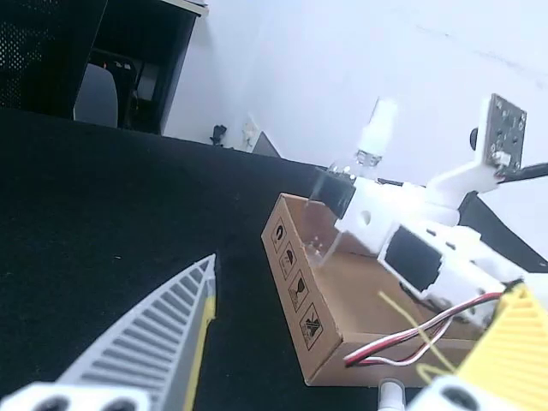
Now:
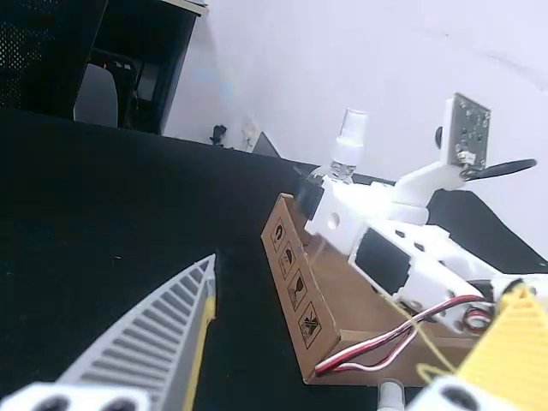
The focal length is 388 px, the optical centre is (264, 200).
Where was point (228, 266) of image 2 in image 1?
[227, 266]
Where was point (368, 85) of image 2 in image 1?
[368, 85]
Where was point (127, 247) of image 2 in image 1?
[127, 248]
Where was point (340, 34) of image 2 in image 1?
[340, 34]
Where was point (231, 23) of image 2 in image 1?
[231, 23]
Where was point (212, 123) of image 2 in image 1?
[212, 123]
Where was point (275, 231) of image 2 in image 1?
[275, 231]
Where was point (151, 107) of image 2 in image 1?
[151, 107]
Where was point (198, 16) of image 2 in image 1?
[198, 16]
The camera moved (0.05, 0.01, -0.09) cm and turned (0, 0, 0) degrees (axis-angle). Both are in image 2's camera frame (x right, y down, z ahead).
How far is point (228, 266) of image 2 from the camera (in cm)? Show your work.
In image 1: (227, 266)
Lens distortion: small
With the camera's turn undone = (227, 266) rotated by (0, 0, 0) degrees = (227, 266)
Shift in x = 227 − 228 = -1 px, too small to triangulate
Depth ≈ 33.9 cm
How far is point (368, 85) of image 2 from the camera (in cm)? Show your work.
In image 1: (368, 85)
Lens distortion: small
With the camera's turn undone = (368, 85) rotated by (0, 0, 0) degrees = (368, 85)
Shift in x = 368 − 368 = 0 px, too small to triangulate
Depth ≈ 109.0 cm
